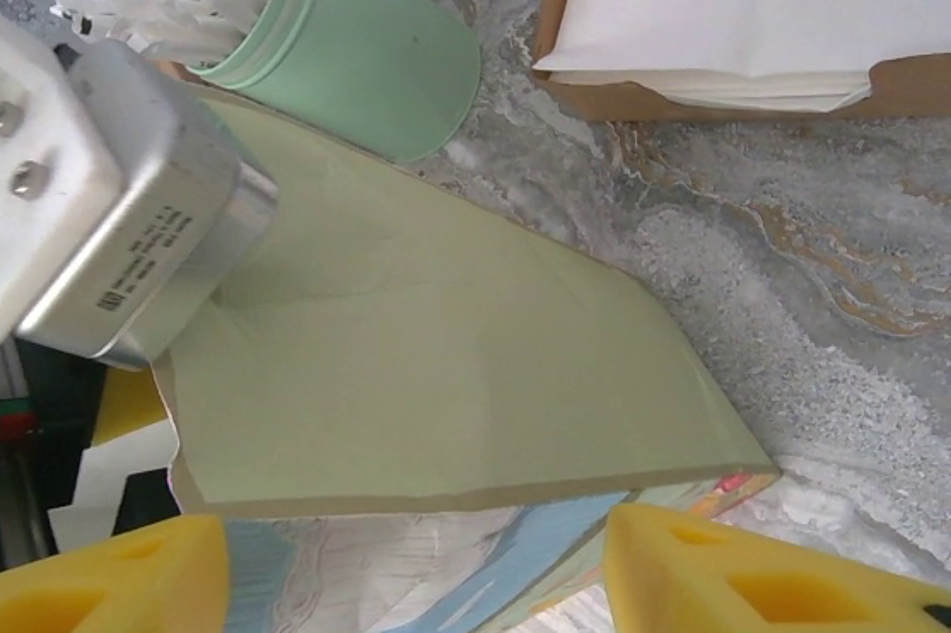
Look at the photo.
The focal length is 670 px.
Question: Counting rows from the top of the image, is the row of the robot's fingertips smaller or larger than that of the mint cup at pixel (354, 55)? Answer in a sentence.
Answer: The row number is larger for the robot's fingertips.

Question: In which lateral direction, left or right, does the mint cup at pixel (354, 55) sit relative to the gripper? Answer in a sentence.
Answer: Measured against the claw, the mint cup at pixel (354, 55) lies left.

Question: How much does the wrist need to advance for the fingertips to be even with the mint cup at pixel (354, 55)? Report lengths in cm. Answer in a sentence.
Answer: The fingertips would draw even with the mint cup at pixel (354, 55) after a forward move of 31.6 centimeters.

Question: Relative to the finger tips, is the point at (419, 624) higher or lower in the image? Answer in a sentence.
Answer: The point at (419, 624) is lower in the image.

